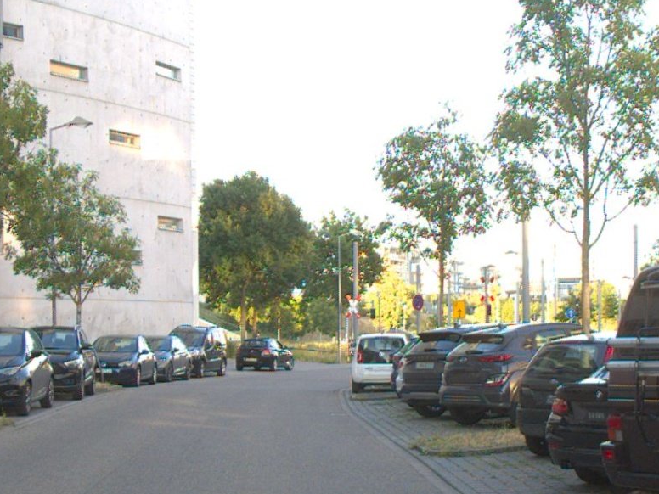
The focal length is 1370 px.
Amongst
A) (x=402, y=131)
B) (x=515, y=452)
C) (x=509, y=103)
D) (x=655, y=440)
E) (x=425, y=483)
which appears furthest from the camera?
(x=402, y=131)

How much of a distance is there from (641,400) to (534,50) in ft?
36.9

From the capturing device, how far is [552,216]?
19.9 m

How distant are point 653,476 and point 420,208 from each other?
24516mm

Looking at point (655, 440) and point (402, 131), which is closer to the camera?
point (655, 440)

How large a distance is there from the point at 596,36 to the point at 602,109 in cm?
217

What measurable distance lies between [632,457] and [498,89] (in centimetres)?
1146

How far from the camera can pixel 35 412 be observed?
24.9m

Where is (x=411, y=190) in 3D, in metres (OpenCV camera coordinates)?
(2.08, -1.35, 35.18)

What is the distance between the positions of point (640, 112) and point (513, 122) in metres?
2.12

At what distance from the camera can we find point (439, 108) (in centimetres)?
3467

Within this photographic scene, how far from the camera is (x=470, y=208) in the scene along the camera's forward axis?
34.8m

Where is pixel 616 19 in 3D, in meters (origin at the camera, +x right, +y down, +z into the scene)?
(4.16, -3.12, 20.22)

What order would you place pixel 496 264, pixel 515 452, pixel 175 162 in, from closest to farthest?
1. pixel 515 452
2. pixel 175 162
3. pixel 496 264

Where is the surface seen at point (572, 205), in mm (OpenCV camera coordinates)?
(3507, -558, 19970)

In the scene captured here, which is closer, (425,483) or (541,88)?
(425,483)

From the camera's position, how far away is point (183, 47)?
6078 centimetres

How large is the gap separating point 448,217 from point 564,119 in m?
14.6

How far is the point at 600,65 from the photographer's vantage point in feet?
62.7

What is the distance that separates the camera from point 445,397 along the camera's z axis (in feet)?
73.6

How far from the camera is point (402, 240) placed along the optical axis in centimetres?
3442

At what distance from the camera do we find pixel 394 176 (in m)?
34.3
